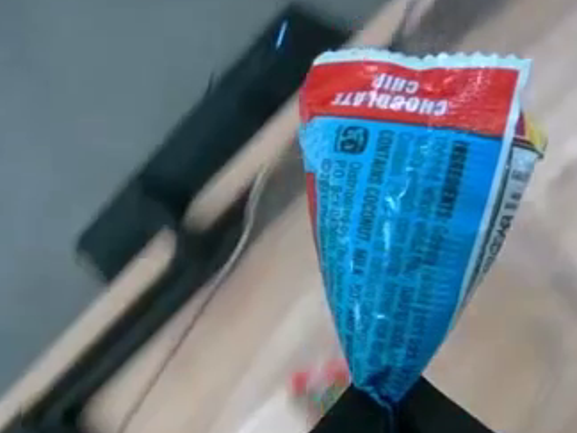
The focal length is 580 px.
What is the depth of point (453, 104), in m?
0.085
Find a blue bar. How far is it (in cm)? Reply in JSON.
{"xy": [410, 205], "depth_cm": 8.5}
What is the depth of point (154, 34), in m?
1.276
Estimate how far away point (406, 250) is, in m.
0.086
